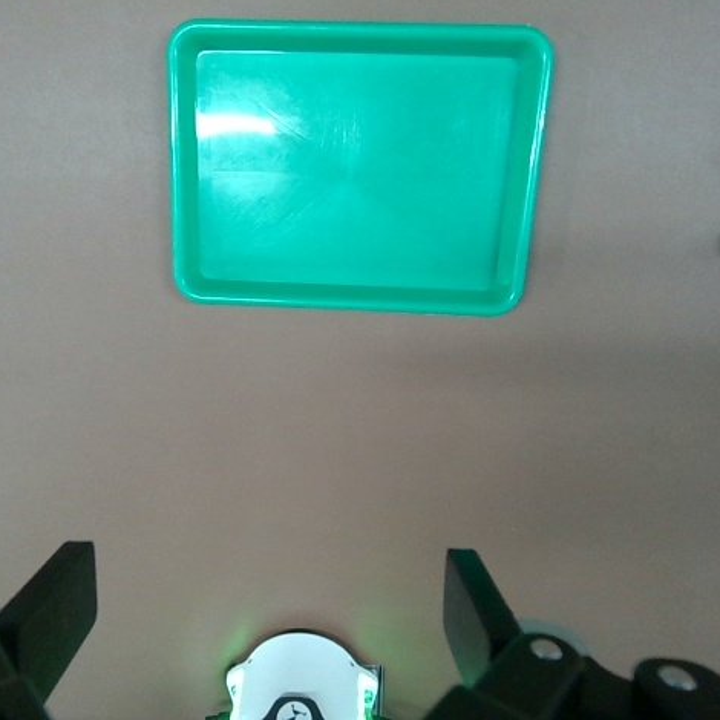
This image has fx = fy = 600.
> For a 50 cm opening, is the green tray narrow enough? Answer yes or no.
yes
> How far is the green tray from me, looking through this camera?
56.3 cm
